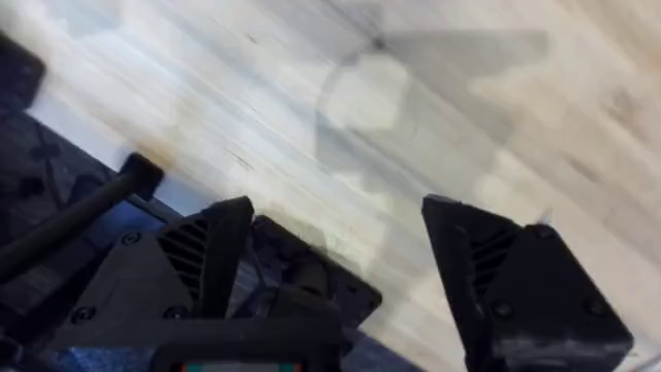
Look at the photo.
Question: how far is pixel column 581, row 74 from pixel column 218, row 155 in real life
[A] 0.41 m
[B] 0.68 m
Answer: A

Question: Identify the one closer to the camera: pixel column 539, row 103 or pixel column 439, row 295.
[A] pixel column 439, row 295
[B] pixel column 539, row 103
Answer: B

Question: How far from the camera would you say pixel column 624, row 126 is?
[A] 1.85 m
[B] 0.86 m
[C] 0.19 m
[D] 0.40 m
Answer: D

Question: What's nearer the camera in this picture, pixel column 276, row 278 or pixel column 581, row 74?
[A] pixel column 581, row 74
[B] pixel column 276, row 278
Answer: A

